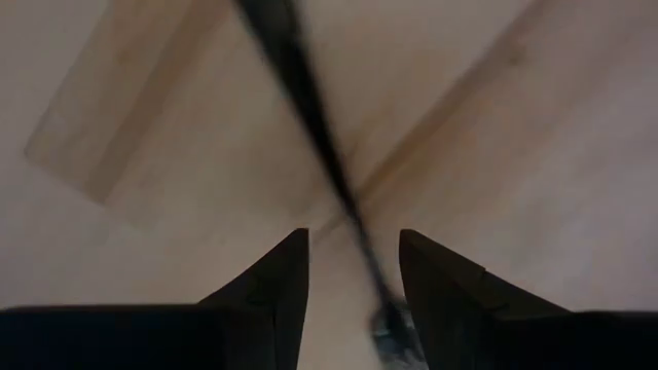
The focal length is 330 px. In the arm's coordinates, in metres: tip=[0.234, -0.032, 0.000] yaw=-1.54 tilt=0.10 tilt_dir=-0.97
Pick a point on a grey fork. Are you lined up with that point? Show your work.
Grey fork: pixel (328, 160)
Spot straight below the gripper: (354, 225)
Gap right in the image ~ -0.010 m
Gap up in the image ~ 0.025 m
Image right, in the arm's axes = (cos(yaw), sin(yaw)) = (cos(-1.54), sin(-1.54)) = (0.031, -1.000)
Image up, in the arm's axes = (-sin(yaw), cos(yaw)) = (1.000, 0.031)
Move = gap right * image right + gap up * image up = -0.010 * (0.031, -1.000) + 0.025 * (1.000, 0.031) = (0.025, 0.011) m
New position = tip + move = (0.234, -0.032) + (0.025, 0.011) = (0.259, -0.021) m
Distance to move = sqrt(0.025**2 + 0.011**2) = 0.027 m
Lined up (within 0.02 m)? 0.027 >= 0.02, so no
